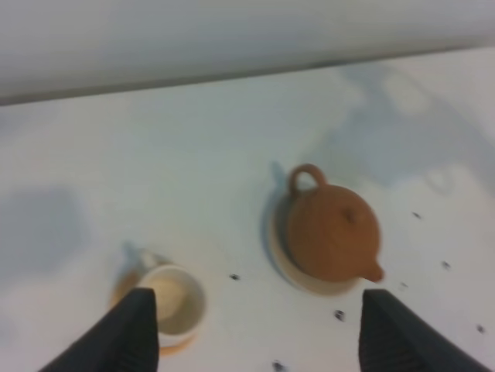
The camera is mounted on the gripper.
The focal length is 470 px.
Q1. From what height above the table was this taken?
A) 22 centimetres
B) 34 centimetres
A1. B) 34 centimetres

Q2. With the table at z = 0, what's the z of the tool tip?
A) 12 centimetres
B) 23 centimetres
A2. B) 23 centimetres

